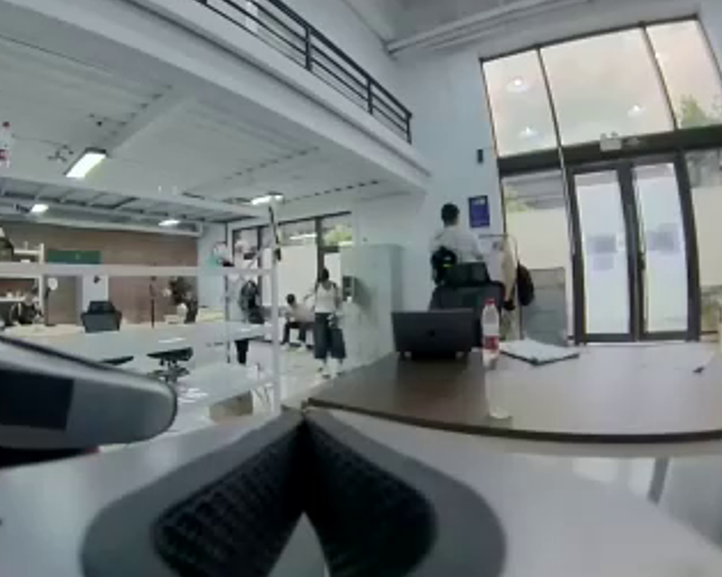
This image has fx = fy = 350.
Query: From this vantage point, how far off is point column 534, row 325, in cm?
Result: 446cm
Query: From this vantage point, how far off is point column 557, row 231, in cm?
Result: 446cm
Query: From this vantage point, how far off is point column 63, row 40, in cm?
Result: 116cm
